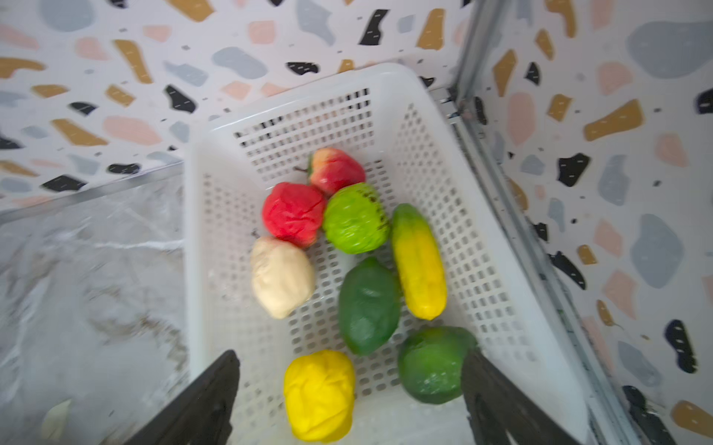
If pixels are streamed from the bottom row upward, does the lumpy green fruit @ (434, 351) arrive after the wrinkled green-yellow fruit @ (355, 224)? no
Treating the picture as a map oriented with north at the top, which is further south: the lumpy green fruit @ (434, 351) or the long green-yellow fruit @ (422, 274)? the lumpy green fruit
